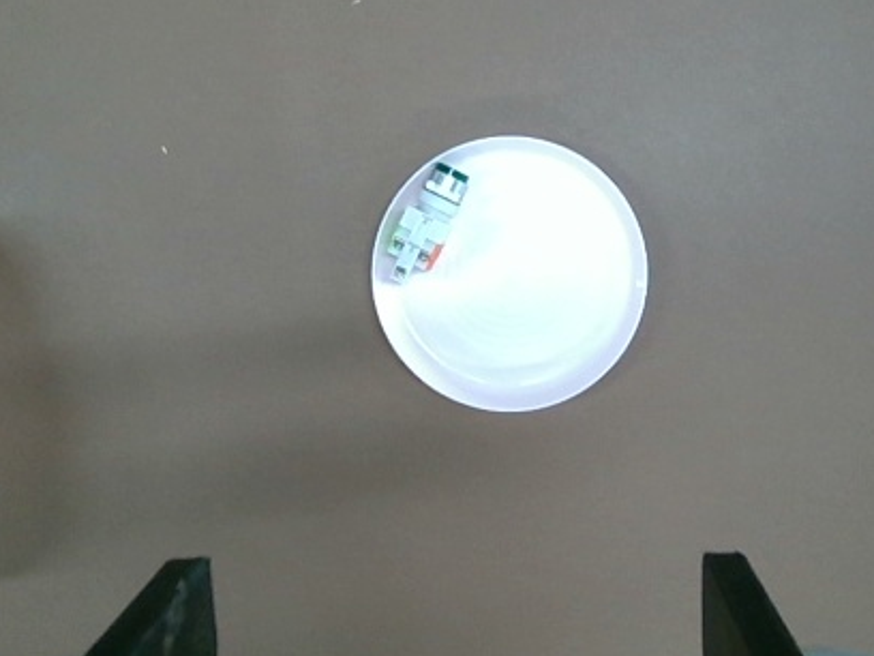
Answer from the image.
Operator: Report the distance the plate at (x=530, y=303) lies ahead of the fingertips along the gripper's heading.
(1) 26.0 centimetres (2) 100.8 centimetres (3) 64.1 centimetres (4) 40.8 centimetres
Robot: (4) 40.8 centimetres
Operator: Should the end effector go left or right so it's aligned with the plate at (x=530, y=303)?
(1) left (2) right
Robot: (2) right
